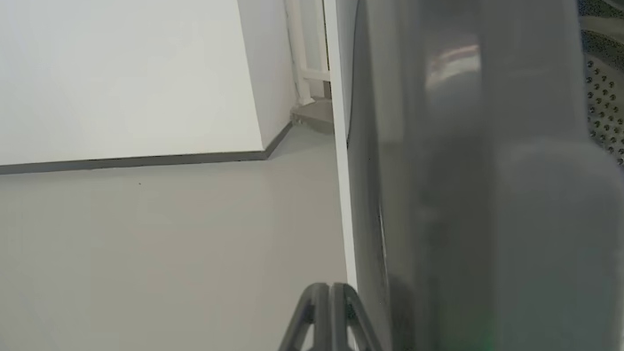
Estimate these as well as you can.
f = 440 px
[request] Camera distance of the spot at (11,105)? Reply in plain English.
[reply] The camera depth at the spot at (11,105) is 5.7 feet.
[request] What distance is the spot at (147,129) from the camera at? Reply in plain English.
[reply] The spot at (147,129) sits 5.6 feet from the camera.
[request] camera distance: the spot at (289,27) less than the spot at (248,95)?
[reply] no
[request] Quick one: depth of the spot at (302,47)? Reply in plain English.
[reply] From where the picture was taken, the spot at (302,47) is about 6.9 feet away.
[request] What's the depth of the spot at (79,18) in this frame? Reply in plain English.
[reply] The spot at (79,18) is at a depth of 5.3 feet.
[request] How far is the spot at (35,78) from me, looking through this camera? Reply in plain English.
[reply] Seen from the camera, the spot at (35,78) lies at a depth of 5.6 feet.
